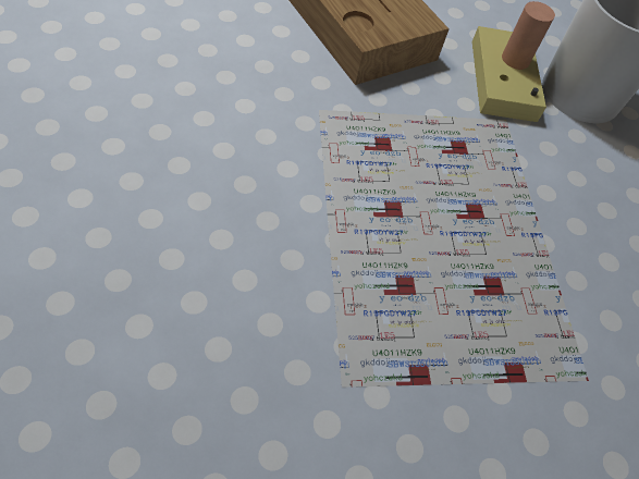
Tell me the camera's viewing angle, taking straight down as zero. 34°
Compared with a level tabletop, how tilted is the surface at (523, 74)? 2°
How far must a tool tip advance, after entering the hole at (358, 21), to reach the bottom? 0.6 cm
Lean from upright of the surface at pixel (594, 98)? 3°
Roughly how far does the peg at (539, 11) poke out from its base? 6.6 cm
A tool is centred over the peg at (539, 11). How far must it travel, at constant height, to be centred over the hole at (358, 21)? 18.8 cm
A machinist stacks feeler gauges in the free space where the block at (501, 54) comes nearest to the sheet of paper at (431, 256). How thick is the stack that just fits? 0.4 cm
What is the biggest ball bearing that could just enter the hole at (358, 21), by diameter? 3.4 cm
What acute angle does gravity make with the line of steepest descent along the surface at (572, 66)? 2°
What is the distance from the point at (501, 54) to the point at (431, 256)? 28.6 cm
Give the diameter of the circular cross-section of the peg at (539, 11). 3.3 cm
